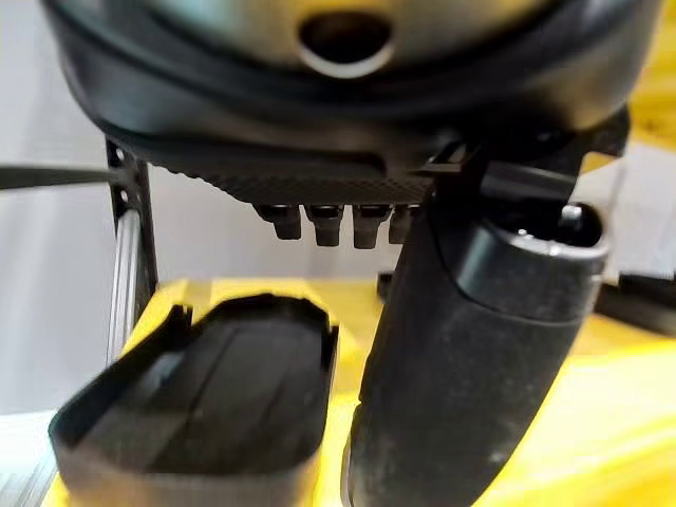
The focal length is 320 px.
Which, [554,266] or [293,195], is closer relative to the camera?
[554,266]

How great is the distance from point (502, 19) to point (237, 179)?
0.054 m

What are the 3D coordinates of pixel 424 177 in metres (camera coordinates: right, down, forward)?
(0.014, -0.017, 0.062)

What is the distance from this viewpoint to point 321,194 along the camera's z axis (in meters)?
0.076

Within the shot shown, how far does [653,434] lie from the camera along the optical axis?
0.210m

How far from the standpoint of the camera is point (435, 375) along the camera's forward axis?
63 millimetres

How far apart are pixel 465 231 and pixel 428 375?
0.096 feet

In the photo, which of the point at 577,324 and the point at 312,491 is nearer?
the point at 577,324

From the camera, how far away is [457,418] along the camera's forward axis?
0.064 meters

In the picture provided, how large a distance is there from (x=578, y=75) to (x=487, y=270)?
3.0 centimetres

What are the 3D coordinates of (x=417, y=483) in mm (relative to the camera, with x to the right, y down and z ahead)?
(15, 48, 72)

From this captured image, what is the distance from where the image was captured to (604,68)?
4.4 centimetres

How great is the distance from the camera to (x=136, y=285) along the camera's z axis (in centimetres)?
56.8

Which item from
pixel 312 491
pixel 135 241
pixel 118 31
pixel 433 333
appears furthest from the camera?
pixel 135 241

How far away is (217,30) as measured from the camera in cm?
4.1

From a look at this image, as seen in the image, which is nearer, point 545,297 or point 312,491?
point 545,297

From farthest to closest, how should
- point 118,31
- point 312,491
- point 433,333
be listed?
1. point 312,491
2. point 433,333
3. point 118,31

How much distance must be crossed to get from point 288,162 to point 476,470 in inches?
2.88

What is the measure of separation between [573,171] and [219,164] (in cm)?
6.1

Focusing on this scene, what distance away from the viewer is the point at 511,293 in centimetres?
5.5

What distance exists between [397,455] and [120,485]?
0.449 ft

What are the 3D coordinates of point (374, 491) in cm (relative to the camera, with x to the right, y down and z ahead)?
(0.5, 5.4, 7.7)

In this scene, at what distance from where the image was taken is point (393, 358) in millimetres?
69
